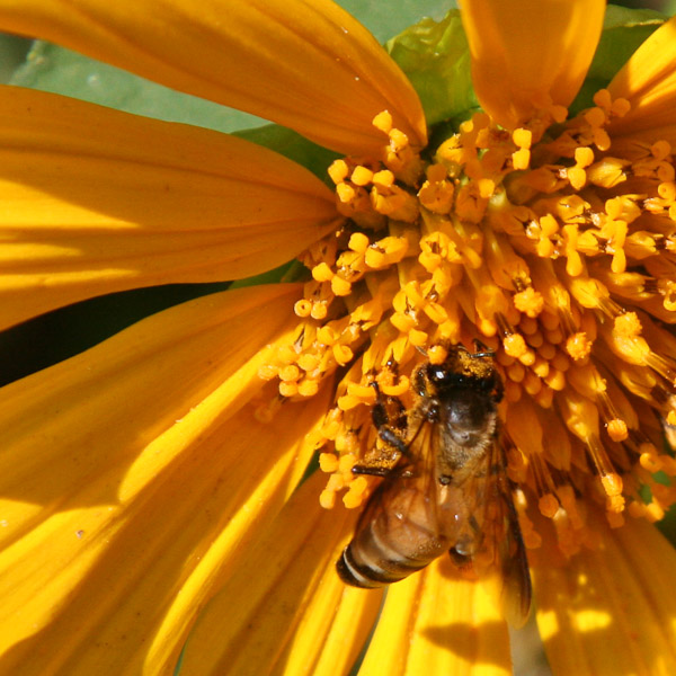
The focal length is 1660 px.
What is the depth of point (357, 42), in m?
0.081
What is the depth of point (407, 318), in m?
0.087
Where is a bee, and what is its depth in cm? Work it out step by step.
Location: (441, 485)
Opposite edges: (432, 561), (452, 347)
Size in pixels = sqrt((452 - 432)^2 + (561 - 347)^2) = 215 px
Real size ≈ 1.1 cm
Depth = focal length * real size / size in pixels = 1660 * 1.1 / 215 = 8.5 cm
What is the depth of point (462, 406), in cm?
8.7
